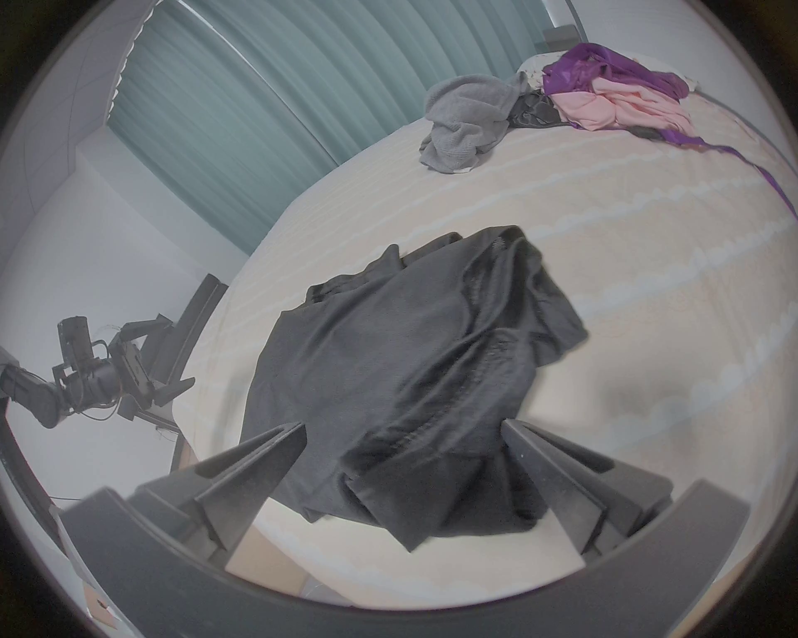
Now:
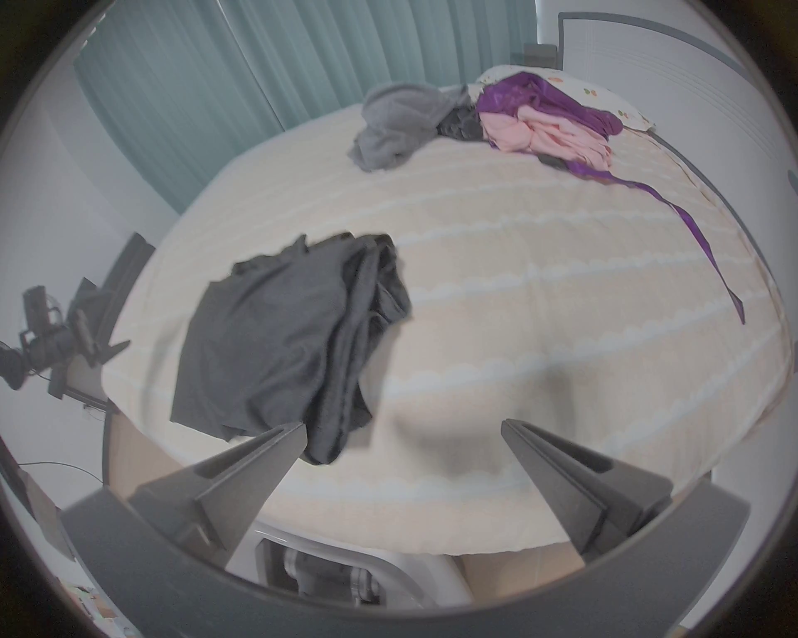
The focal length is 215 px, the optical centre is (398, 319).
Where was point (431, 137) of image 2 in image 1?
[505, 130]
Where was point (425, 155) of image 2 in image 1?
[509, 147]
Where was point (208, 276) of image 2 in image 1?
[281, 306]
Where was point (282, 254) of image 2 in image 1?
[368, 271]
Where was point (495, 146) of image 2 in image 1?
[580, 126]
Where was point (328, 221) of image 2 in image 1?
[418, 229]
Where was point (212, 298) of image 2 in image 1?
[285, 330]
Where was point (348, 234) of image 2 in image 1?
[456, 236]
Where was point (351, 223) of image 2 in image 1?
[451, 225]
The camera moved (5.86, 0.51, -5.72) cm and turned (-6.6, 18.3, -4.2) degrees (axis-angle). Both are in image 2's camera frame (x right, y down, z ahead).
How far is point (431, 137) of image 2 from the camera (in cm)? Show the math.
In image 1: (505, 130)
Lens distortion: too large to triangulate
Depth by eye ≈ 34.4 cm
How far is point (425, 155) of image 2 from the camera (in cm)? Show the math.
In image 1: (509, 147)
Lens distortion: too large to triangulate
Depth by eye ≈ 32.2 cm
